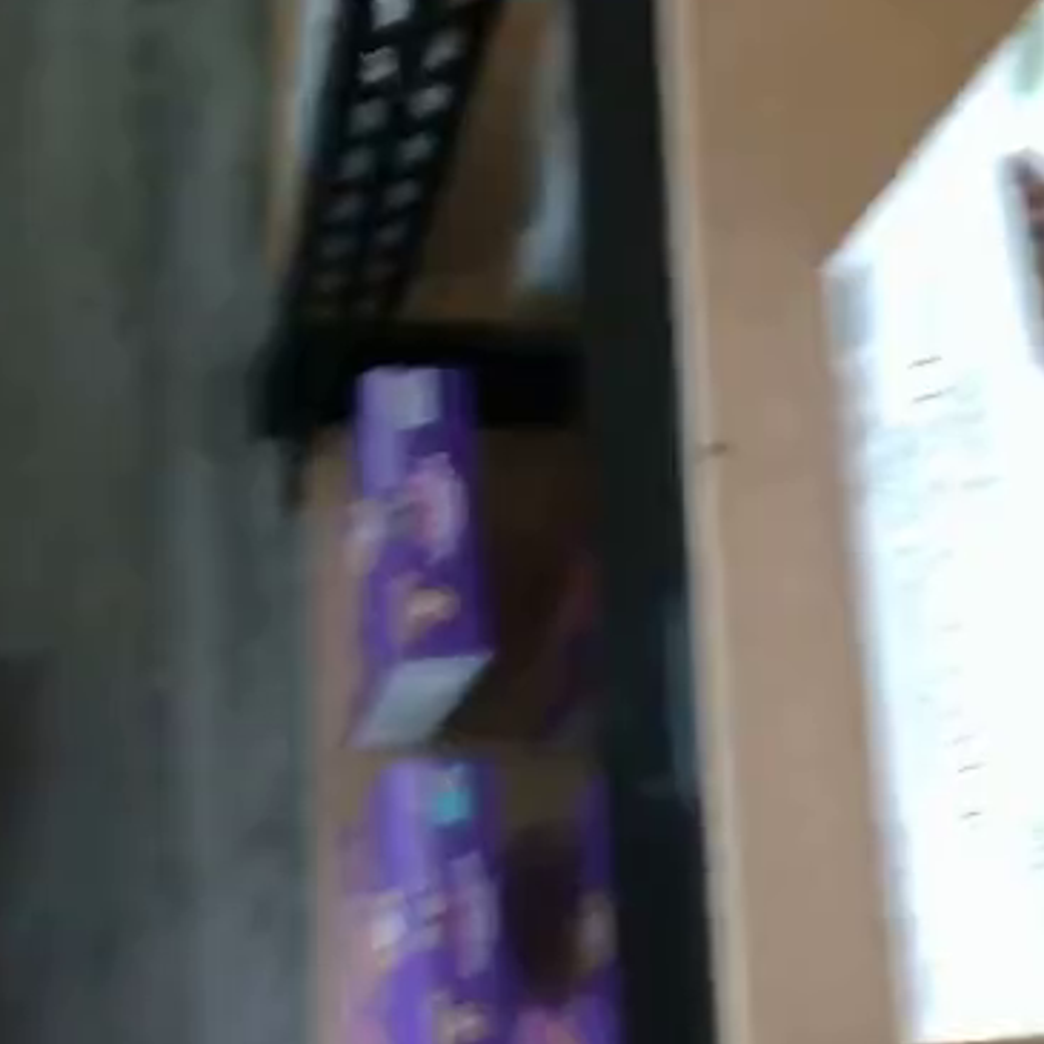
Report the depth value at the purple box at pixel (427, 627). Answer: 30.3 inches.
